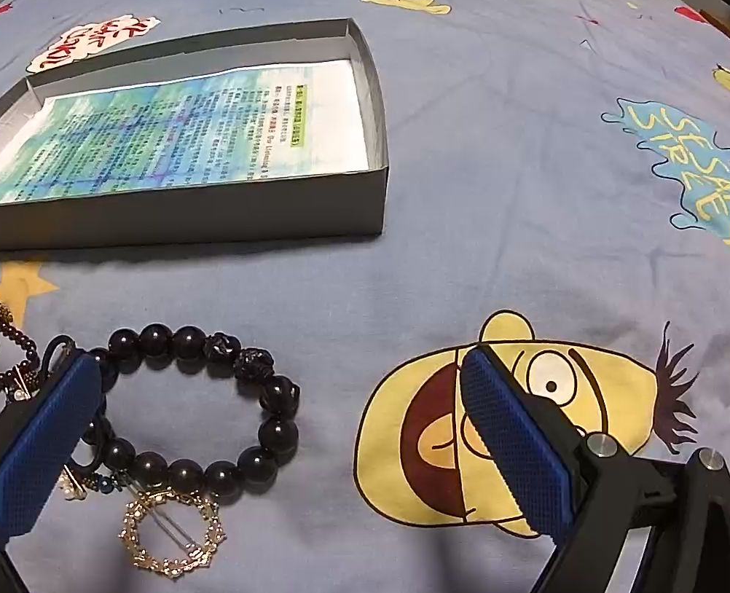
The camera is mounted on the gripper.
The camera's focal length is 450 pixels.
How far back from the lens is the spot at 407,80? (in mm) No need to be exact. Depth: 293 millimetres.
Work out how far the spot at 465,241 is from the camera's viewpoint. (in mm) No need to be exact. I'd say 195 millimetres.
which of the spot at 95,575 and the spot at 476,66 does the camera see from farther away That's the spot at 476,66.
